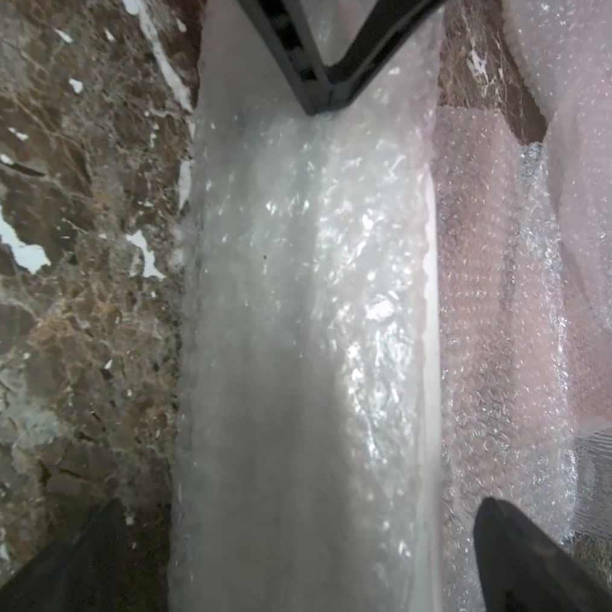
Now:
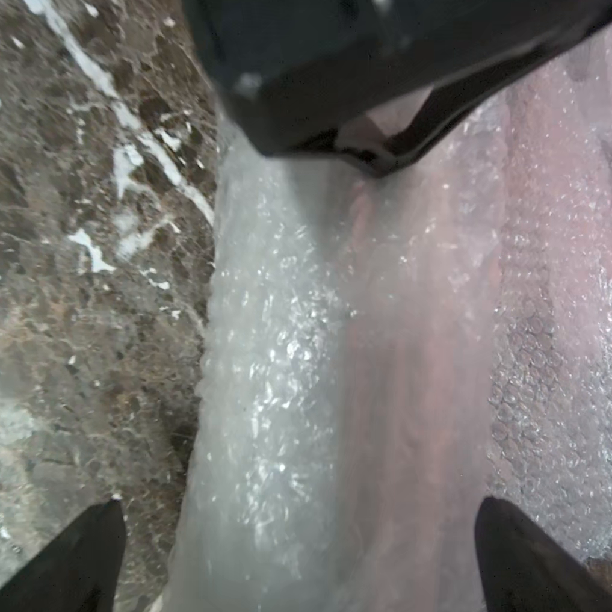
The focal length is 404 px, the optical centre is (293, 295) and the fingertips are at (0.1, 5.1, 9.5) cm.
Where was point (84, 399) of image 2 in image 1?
[114, 408]
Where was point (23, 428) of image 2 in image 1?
[45, 432]
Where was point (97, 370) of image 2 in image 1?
[132, 379]
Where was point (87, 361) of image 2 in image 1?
[123, 368]
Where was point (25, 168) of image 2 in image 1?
[95, 158]
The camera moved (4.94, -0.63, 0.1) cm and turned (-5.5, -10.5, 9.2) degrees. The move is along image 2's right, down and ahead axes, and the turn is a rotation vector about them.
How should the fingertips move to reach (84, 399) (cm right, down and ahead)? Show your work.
Same point in image 1: (114, 408)
Lens distortion: small
With the camera's turn undone = (114, 408) rotated by (5.5, 10.5, -9.2) degrees = (215, 381)
Shift in x = 215 − 84 = 131 px
Pixels from centre = 215 − 293 = -78 px
Depth = (focal length × move right − pixels from centre × move ahead) ÷ shift = (404 × 4.94 − (-78) × 0.1) ÷ 131 = (1995.76 − (-7.8)) ÷ 131 = 2003.56 ÷ 131 = 15.3 cm
Right of the camera ≈ -7.9 cm
Down from the camera ≈ 3.7 cm
Offset = (right, down, depth) − fingertips = (-7.9, 3.7, 15.3) − (0.1, 5.1, 9.5) = (-8.0, -1.4, 5.8) cm
Would the fingertips close on that exact spot? no
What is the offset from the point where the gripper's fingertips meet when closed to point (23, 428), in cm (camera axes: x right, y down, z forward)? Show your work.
Same point in image 1: (45, 432)
Lens distortion: small
With the camera's turn undone = (45, 432) rotated by (5.5, 10.5, -9.2) degrees = (161, 409)
Shift in x = 161 − 23 = 138 px
Pixels from centre = 161 − 293 = -132 px
Depth = (focal length × move right − pixels from centre × move ahead) ÷ shift = (404 × 4.94 − (-132) × 0.1) ÷ 138 = (1995.76 − (-13.2)) ÷ 138 = 2008.96 ÷ 138 = 14.6 cm
Right of the camera ≈ -9.8 cm
Down from the camera ≈ 4.5 cm
Offset = (right, down, depth) − fingertips = (-9.8, 4.5, 14.6) − (0.1, 5.1, 9.5) = (-9.9, -0.6, 5.1) cm
Would the fingertips close on that exact spot? no
